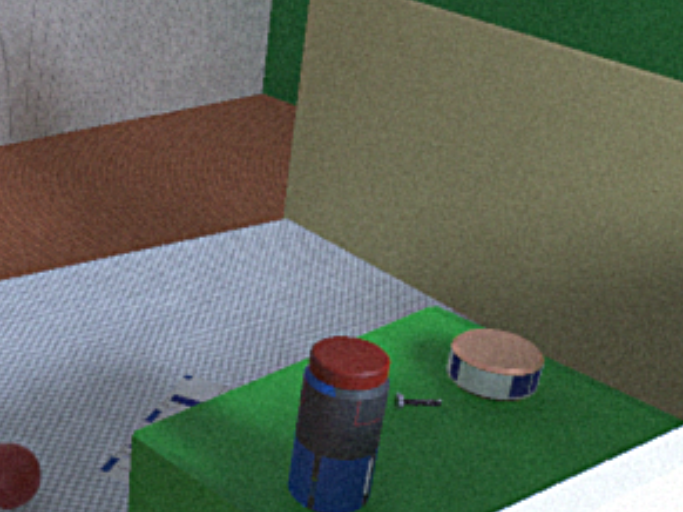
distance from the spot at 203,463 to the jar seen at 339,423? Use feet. 0.5
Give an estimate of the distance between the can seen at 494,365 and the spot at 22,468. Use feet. 2.0
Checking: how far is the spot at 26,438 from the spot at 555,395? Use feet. 2.5
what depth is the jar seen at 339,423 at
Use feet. 2.7
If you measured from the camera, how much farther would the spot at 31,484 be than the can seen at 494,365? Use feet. 0.9
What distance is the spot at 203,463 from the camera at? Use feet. 2.9
